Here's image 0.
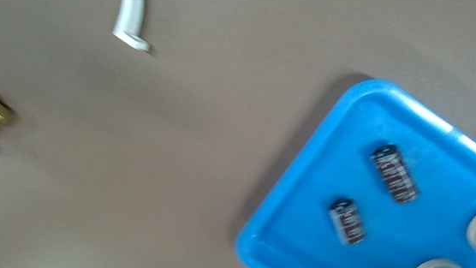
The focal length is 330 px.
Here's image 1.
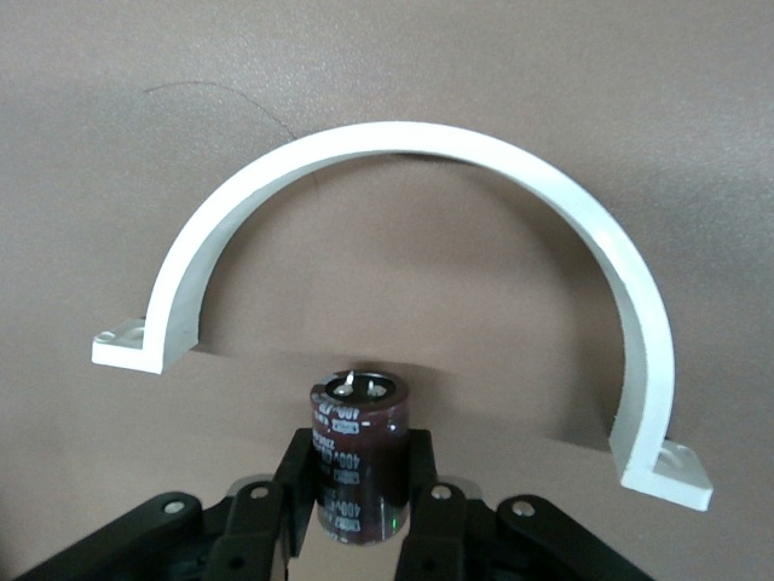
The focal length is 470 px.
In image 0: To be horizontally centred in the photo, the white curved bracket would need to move right.
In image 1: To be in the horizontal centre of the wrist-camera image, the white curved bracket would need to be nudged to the left.
